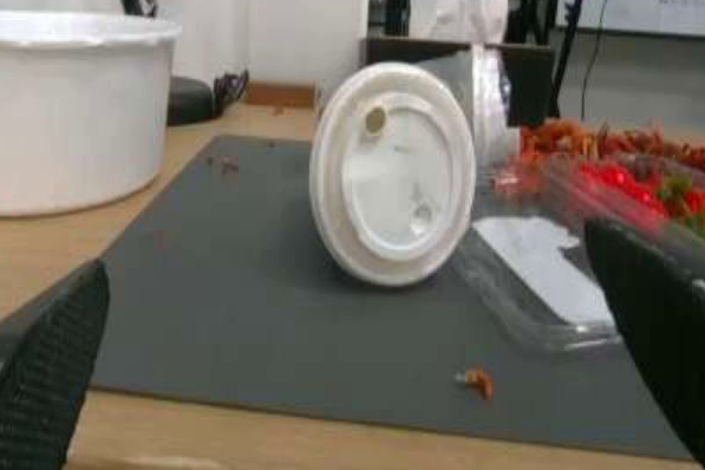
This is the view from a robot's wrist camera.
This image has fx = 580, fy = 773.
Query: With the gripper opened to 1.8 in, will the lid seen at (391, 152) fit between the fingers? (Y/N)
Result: N
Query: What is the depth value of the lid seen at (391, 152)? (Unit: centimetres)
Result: 29.6 cm
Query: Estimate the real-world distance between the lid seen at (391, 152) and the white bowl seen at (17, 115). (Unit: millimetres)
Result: 230 mm
